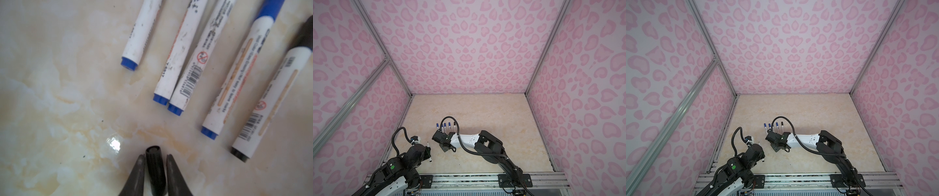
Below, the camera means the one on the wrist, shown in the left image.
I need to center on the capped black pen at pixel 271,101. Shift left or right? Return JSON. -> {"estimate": "right"}
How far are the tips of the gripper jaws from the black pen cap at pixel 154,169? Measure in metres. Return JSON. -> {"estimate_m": 0.008}
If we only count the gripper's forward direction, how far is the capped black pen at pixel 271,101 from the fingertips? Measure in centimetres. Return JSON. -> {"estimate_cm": 1.9}
